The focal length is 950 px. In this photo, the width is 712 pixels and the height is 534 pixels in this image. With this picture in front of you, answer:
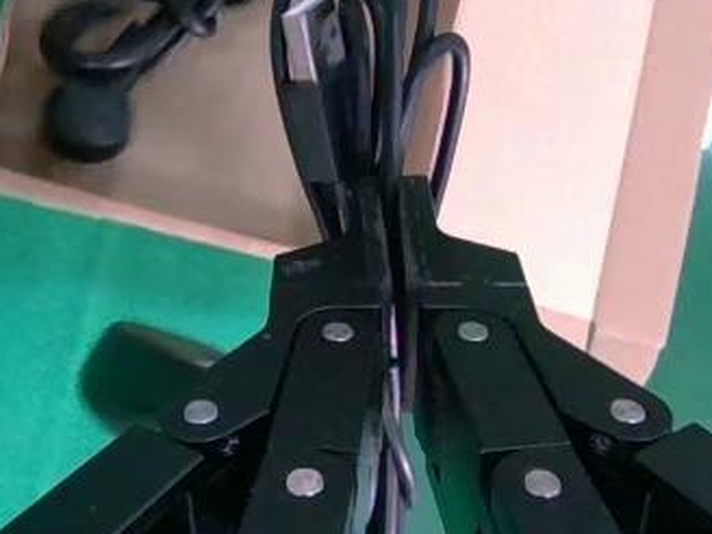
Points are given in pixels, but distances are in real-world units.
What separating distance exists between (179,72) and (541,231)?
0.212m

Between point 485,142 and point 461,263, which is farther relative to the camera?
point 485,142

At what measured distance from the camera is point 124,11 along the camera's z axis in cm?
38.5

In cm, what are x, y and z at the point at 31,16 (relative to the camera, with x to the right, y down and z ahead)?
(-13.2, -10.2, 37.4)

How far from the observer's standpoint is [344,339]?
11.8 centimetres

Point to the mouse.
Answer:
(142, 370)

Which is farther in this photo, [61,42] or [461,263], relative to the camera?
[61,42]

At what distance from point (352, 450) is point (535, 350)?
0.030m

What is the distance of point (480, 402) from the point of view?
105 mm

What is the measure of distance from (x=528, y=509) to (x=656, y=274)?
0.486m

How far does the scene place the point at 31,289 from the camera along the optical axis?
0.386 metres

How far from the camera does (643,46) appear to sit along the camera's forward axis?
52.9 centimetres

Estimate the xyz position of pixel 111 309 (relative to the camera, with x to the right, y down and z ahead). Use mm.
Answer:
(-104, 18, 402)

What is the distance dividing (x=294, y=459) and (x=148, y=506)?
0.57 inches

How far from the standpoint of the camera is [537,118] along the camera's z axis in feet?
1.630

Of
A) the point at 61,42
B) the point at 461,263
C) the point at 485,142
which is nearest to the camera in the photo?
the point at 461,263

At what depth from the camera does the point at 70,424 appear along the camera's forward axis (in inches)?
15.66

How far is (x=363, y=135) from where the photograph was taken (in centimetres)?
15.4
